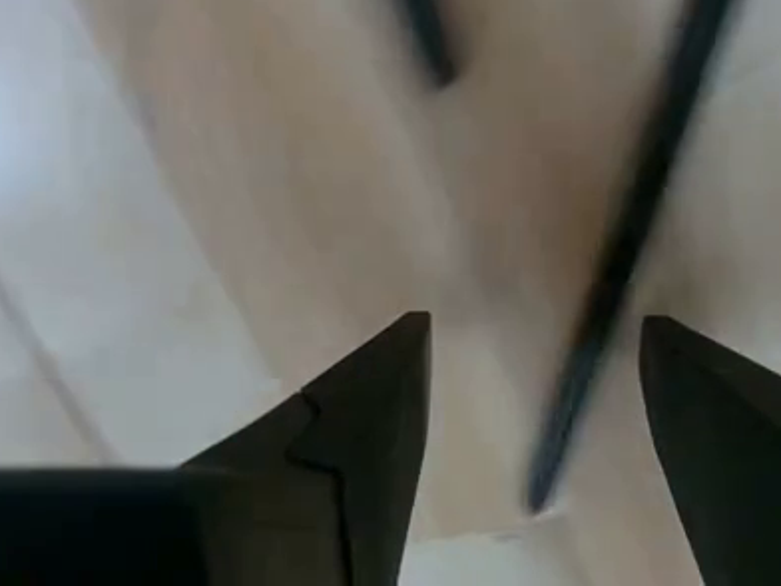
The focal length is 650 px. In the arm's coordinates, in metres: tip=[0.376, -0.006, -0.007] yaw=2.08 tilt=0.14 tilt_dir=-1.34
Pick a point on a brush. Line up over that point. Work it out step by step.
Brush: at (638, 210)
Going straight down, the gripper lands at: (539, 328)
Error right in the picture ~ 0.015 m
Error up in the picture ~ 0.023 m
Picture right, in the arm's axes = (cos(yaw), sin(yaw)) = (cos(2.08), sin(2.08)) = (-0.487, 0.873)
Picture up, in the arm's axes = (-sin(yaw), cos(yaw)) = (-0.873, -0.487)
Move = error right * picture right + error up * picture up = 0.015 * (-0.487, 0.873) + 0.023 * (-0.873, -0.487) = (-0.027, 0.002) m
Target = tip + move = (0.376, -0.006) + (-0.027, 0.002) = (0.349, -0.004) m
Length of the move = sqrt((-0.027)**2 + 0.002**2) = 0.027 m
Lined up to begin with (within 0.02 m)? 0.027 >= 0.02, so no
